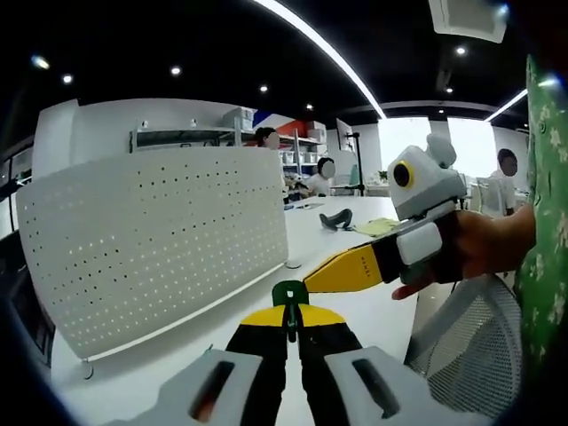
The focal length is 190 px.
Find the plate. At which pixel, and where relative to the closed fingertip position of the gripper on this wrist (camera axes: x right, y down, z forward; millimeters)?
(155, 235), offset (-252, -16, 168)

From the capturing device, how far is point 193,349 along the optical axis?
0.257m

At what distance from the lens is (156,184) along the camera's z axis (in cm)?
28.7

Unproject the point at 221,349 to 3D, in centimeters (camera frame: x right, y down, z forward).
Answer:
(-12.4, 24.2, 26.7)

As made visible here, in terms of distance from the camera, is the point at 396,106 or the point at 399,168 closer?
the point at 399,168

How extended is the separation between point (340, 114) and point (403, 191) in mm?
5650

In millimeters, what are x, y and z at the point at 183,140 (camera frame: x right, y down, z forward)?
(-1593, -1157, 2339)

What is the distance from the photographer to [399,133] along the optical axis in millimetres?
4469

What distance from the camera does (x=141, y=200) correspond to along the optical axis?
10.45 inches

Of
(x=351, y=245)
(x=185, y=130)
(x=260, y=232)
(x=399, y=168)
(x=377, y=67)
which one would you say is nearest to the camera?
(x=399, y=168)

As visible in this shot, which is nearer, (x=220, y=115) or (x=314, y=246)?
(x=314, y=246)

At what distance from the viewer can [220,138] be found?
2.790 meters

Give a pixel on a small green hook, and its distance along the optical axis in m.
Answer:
(289, 295), 0.119 m

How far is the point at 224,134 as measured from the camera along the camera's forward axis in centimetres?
260.8

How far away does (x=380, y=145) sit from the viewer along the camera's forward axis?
4913 millimetres

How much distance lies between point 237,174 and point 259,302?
1.028 feet

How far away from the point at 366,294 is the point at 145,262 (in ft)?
1.585

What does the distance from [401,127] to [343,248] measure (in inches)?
221.43

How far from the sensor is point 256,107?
3.466 m

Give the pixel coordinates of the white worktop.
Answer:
(333, 307)
